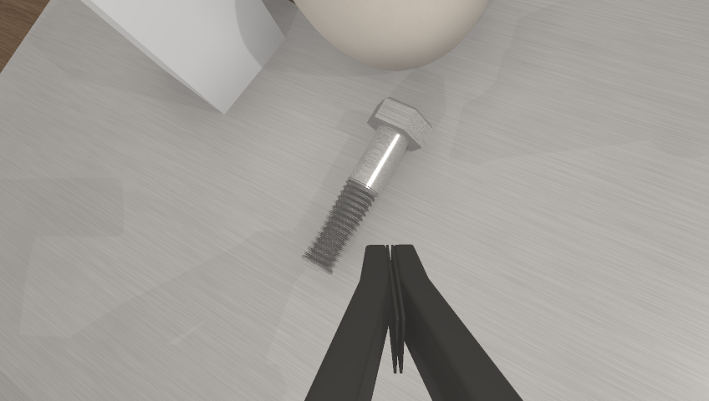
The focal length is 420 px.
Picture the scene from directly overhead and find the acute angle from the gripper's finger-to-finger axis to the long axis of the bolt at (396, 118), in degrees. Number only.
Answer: 58
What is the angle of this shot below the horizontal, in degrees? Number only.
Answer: 69
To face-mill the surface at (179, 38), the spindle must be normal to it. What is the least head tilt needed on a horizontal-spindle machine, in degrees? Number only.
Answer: 0
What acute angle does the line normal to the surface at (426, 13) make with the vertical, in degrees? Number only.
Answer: 87
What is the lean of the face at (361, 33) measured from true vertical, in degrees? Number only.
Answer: 5
